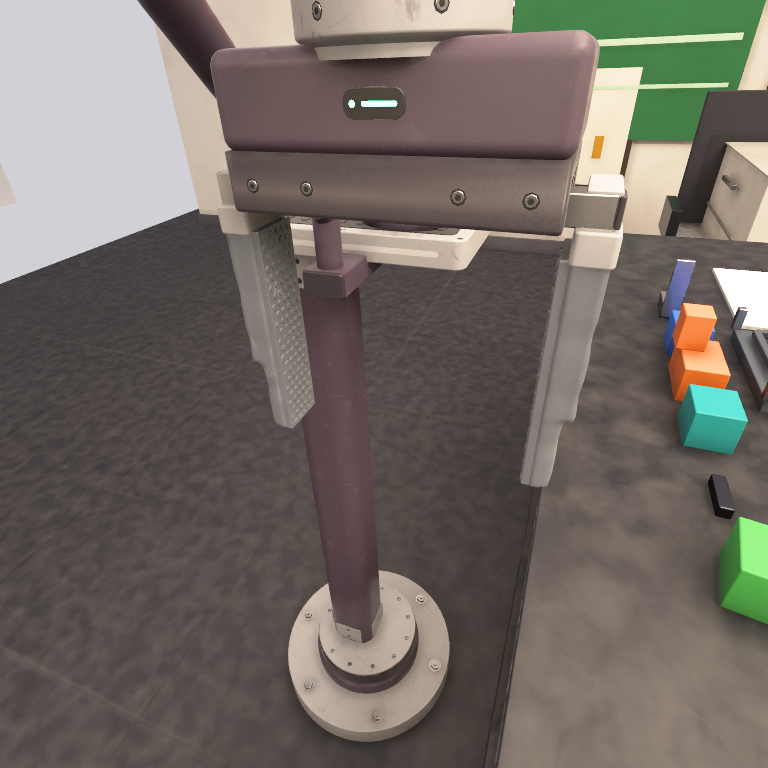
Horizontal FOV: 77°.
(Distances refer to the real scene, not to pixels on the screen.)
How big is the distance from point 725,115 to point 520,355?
1.152 metres

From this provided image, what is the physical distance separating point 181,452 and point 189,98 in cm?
318.5

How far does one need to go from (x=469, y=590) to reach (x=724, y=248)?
1.014 meters

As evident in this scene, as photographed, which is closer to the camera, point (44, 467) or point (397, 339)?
point (44, 467)

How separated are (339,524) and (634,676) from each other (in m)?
0.527

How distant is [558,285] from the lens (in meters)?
0.155

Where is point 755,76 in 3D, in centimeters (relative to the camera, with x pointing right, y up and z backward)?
(190.0, 157.3, -247.4)

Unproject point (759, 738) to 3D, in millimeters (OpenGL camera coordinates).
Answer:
(250, -236, -322)

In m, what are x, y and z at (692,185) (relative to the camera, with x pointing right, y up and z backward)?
(1.240, 0.798, -1.944)

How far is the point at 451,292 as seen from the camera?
279.6 cm

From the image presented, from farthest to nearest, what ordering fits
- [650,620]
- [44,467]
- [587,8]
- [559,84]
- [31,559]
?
[587,8] > [44,467] > [31,559] > [650,620] > [559,84]

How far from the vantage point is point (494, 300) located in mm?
2683

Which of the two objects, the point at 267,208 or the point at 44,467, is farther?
the point at 44,467

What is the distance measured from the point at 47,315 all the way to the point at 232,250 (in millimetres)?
3150

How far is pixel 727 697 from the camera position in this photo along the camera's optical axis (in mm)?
343

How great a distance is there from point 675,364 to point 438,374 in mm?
1423

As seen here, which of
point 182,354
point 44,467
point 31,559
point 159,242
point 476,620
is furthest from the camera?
point 159,242

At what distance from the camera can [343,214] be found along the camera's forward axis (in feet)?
0.516

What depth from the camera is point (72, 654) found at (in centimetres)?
112.8

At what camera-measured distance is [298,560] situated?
132.0 cm

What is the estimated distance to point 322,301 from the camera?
23.05 inches

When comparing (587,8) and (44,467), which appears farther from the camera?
(587,8)

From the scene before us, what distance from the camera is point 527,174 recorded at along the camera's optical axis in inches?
5.17
